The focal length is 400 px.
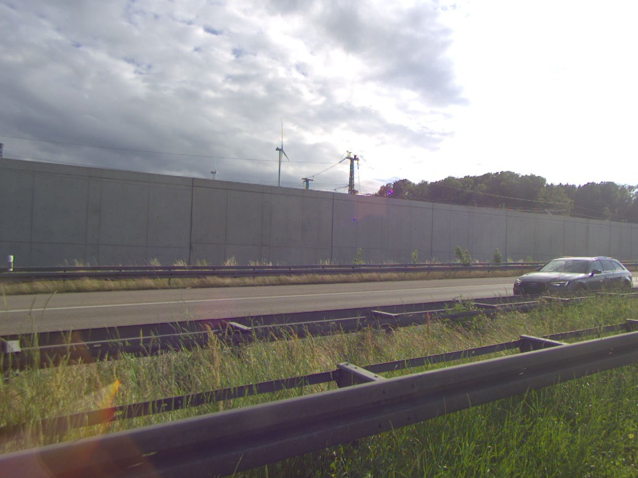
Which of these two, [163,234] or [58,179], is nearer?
[58,179]

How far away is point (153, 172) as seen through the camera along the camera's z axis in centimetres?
2303

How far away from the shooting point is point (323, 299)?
493 inches

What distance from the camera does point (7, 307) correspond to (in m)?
10.2

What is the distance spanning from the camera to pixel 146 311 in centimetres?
976

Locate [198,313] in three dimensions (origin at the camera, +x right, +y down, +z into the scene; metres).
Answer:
(-2.82, 1.68, 9.40)

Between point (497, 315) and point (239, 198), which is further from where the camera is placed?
point (239, 198)

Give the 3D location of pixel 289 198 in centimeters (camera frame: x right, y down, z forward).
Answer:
(-197, -265, 2746)

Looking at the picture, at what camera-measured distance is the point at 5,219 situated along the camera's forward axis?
1945 cm

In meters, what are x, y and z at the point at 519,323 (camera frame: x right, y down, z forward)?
(2.95, 1.20, 5.99)

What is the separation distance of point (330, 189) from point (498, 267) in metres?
13.6

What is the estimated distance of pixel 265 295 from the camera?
13.4m

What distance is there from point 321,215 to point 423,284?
12286 millimetres

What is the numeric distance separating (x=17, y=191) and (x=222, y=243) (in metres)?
10.7

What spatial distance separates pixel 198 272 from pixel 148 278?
220cm

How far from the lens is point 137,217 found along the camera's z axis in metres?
22.5

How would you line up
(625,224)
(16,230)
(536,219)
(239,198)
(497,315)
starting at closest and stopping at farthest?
(497,315) → (16,230) → (239,198) → (536,219) → (625,224)

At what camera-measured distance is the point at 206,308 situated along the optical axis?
10.2 metres

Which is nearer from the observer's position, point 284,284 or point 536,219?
point 284,284

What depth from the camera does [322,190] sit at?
28.9 metres

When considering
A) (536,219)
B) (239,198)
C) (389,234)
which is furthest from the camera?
(536,219)

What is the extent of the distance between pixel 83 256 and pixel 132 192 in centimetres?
417

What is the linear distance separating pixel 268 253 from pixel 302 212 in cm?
372
